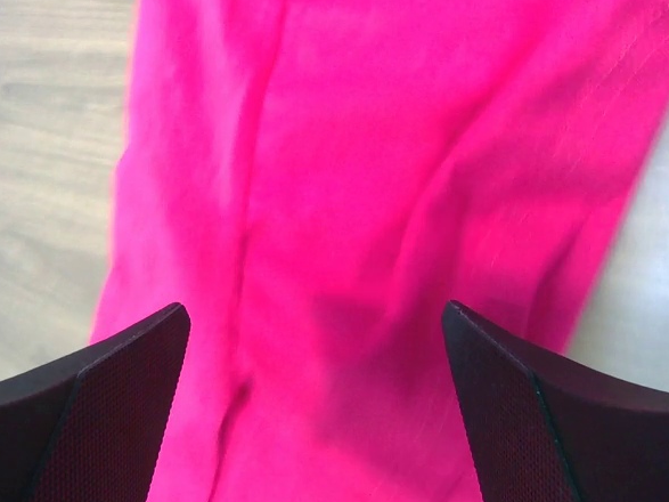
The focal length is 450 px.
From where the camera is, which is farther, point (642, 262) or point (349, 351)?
point (349, 351)

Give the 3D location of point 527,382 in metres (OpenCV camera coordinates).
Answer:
(0.036, 0.025, 0.084)

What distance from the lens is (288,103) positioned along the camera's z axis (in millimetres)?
189

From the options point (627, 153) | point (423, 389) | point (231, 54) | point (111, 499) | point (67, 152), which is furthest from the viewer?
point (67, 152)

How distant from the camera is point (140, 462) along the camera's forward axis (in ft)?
0.361

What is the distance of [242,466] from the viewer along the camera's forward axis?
0.211 metres

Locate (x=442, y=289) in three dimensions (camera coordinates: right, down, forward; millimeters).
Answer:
(40, 14, 167)

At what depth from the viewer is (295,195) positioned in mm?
190

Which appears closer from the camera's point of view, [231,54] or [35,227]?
[231,54]

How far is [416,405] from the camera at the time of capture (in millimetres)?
172

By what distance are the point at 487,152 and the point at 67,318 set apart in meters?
0.258

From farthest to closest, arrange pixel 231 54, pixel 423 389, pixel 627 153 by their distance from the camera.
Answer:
1. pixel 231 54
2. pixel 423 389
3. pixel 627 153

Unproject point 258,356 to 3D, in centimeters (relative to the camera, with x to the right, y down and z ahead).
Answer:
(-3.5, 4.8, 20.4)

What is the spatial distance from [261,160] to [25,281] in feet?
0.663

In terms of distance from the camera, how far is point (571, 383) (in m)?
0.079

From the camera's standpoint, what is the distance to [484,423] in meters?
0.108

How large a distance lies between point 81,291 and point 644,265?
27.8 centimetres

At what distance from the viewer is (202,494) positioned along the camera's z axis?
22.5cm

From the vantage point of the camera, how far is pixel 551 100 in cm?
14.6

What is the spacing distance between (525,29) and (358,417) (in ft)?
0.503

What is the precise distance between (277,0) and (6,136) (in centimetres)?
21.5

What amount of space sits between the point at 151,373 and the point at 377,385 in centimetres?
9.3
